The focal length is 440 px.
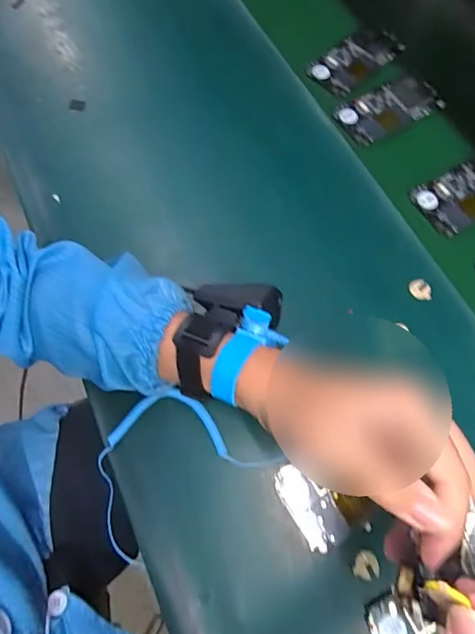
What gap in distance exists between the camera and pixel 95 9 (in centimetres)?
57.5

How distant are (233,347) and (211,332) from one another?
1.9cm

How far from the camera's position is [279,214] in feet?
1.741

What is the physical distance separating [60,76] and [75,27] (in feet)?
0.291

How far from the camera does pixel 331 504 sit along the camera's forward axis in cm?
37.6

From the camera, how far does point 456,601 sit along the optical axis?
20.6cm

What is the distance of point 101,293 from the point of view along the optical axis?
0.338 metres

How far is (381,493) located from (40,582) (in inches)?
12.56

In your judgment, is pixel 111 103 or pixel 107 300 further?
pixel 111 103

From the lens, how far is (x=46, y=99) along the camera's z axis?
539 millimetres

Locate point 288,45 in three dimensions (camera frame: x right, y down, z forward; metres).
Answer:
(0.078, -0.413, 0.651)

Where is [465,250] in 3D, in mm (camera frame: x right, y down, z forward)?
(233, -69, 461)

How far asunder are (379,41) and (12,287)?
0.529 m

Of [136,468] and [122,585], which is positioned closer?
[136,468]

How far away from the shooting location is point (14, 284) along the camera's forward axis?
34.9cm

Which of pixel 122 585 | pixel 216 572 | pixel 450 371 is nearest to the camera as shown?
pixel 216 572

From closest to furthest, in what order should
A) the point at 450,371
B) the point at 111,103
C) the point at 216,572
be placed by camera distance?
the point at 216,572 < the point at 450,371 < the point at 111,103

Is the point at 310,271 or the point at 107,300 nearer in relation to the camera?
the point at 107,300

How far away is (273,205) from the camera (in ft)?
1.745

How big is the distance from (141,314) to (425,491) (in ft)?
0.692

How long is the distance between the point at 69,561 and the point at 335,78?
0.655 metres

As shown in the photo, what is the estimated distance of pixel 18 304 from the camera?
35.2 centimetres

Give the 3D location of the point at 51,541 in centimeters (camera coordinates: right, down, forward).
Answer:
(-20.2, 24.1, 49.0)
